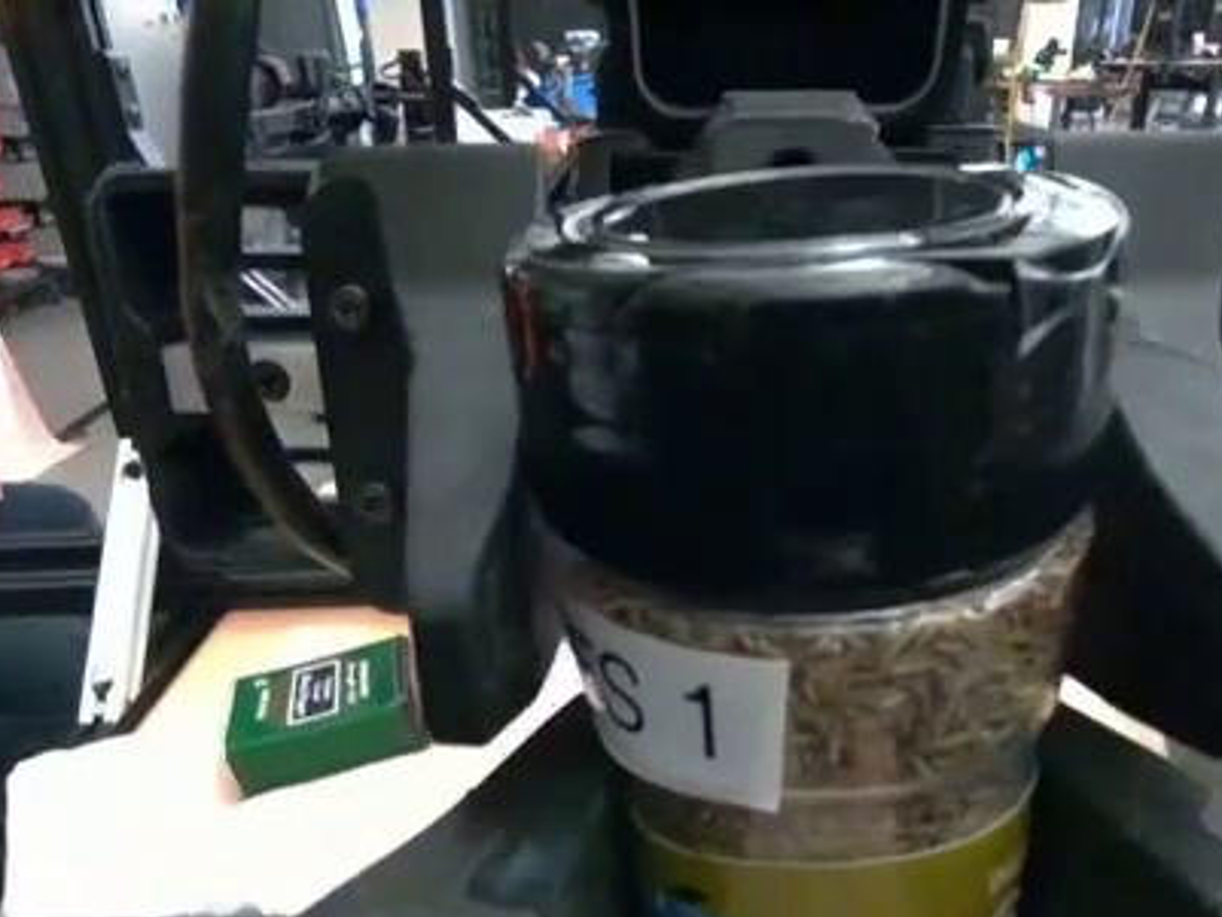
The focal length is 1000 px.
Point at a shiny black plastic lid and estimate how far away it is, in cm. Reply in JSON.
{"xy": [812, 333], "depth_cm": 5.6}
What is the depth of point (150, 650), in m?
0.530
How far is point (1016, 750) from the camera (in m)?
0.074
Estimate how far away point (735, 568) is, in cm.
6.3
